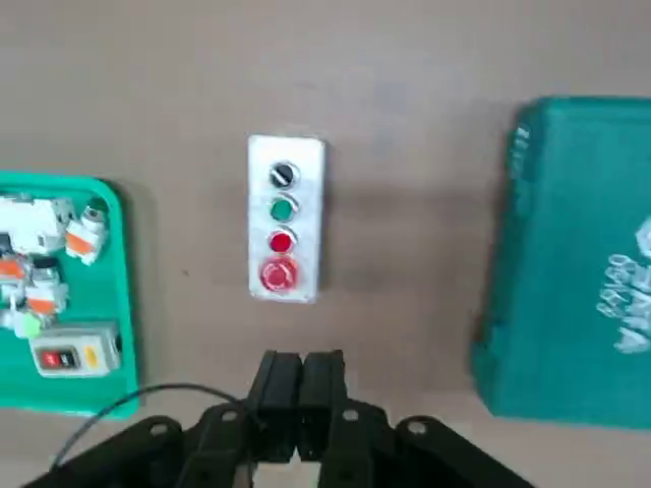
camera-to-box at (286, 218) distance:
39.1 cm
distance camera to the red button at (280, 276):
40.2 cm
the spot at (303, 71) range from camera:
42.0 cm
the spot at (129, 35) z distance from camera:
42.5 cm
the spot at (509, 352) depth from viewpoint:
41.7 cm
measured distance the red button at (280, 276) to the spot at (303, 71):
22.0 cm
